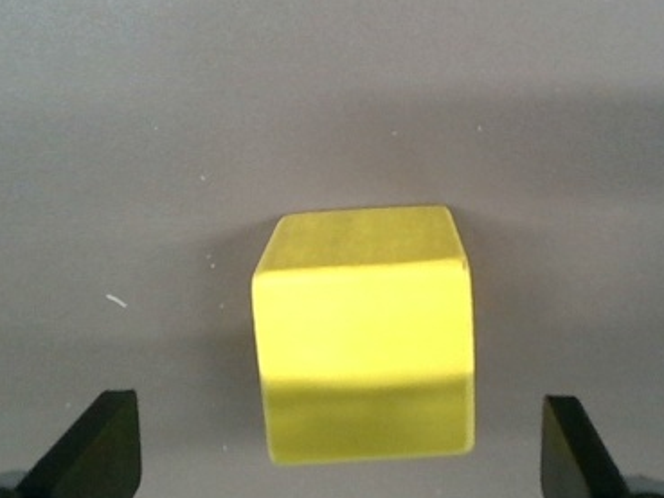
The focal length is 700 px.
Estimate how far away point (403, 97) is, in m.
0.195
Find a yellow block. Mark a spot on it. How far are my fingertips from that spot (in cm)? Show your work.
Where the fingertips would meet: at (347, 414), depth ~ 16.4 cm
Yellow block: at (362, 292), depth ~ 15.8 cm
Ahead = object depth - fingertip depth = 15.8 - 16.4 = -0.6 cm
Right of the fingertips ~ 0.4 cm
Down from the fingertips ~ -3.0 cm
Straight-line distance = sqrt(ahead**2 + right**2 + down**2) = sqrt((-0.6)**2 + 0.4**2 + (-3.0)**2) = 3.1 cm
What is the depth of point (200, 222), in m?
0.201
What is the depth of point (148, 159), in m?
0.197
